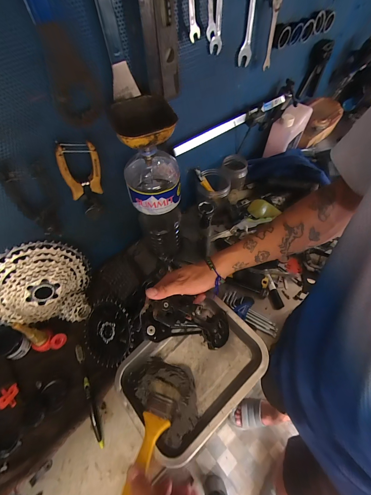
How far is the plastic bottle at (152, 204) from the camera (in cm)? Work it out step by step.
Endpoints: (141, 148), (170, 262)
Physical size ≈ 25.3 cm
Size in the image = √((170 - 141)² + (262 - 148)²) = 118 px
Focal length ≈ 230 px
Distance from the camera = focal length × physical size / size in the image = 230 × 25.3 / 118 = 49.3 cm
